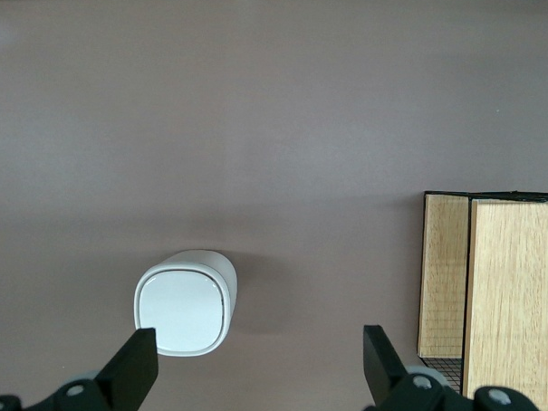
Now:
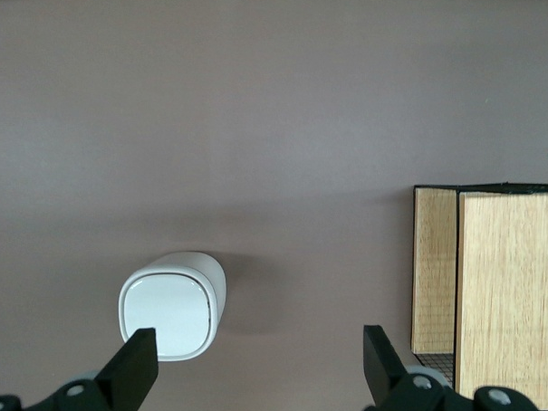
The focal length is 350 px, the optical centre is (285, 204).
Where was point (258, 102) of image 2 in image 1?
[274, 106]
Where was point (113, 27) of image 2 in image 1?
[136, 29]
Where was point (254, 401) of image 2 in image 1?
[260, 400]
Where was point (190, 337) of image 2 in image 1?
[204, 333]
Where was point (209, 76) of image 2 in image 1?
[227, 79]
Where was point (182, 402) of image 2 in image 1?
[190, 398]
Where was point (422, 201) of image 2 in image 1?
[432, 207]
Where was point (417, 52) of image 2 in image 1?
[431, 60]
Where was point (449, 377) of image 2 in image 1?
[456, 382]
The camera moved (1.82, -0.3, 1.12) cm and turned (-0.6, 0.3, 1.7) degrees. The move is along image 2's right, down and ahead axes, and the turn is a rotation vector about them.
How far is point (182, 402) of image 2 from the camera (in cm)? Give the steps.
In image 1: (190, 398)
Lens distortion: small
With the camera's turn undone = (190, 398) rotated by (0.6, -0.3, -1.7) degrees = (194, 396)
Disparity in x = 194 - 182 = 12 px
Pixels from centre = 194 - 285 = -91 px
Depth = (focal length * move right - pixels from centre * move ahead) / disparity = (350 * 1.82 - (-91) * 1.12) / 12 = (637 - (-101.92)) / 12 = 738.92 / 12 = 61.6 cm
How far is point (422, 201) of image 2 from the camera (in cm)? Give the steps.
In image 1: (432, 207)
Lens distortion: small
With the camera's turn undone = (432, 207) rotated by (0.6, -0.3, -1.7) degrees = (430, 199)
Disparity in x = 430 - 422 = 8 px, too small to triangulate
Depth by eye: about 57.8 cm
